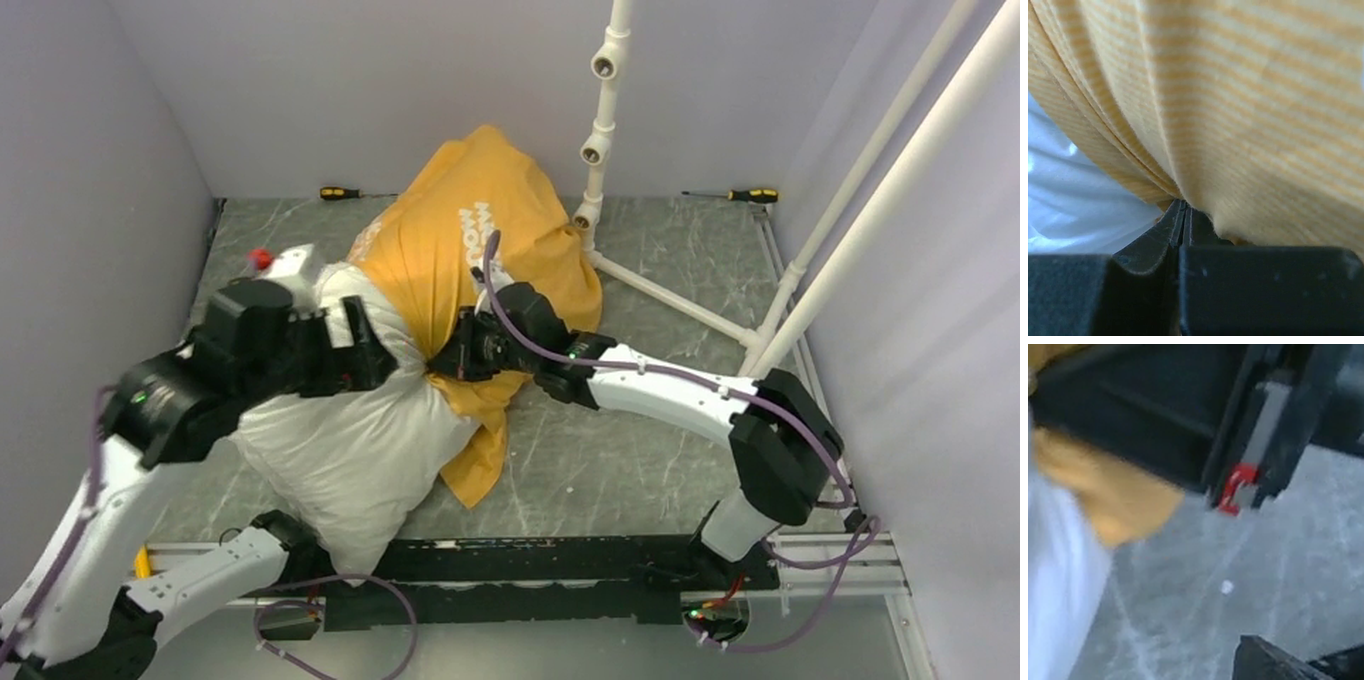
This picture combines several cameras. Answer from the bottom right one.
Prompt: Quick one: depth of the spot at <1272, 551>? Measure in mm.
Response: Around 568 millimetres.

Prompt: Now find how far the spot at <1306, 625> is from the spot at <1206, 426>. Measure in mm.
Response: They're about 356 millimetres apart.

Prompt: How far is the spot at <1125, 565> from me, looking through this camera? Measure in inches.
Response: Maybe 19.4 inches.

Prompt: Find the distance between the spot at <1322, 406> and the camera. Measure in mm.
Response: Close to 238 millimetres.

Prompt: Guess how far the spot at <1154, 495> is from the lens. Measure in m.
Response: 0.301 metres from the camera.

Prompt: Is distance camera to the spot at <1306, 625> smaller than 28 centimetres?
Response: no

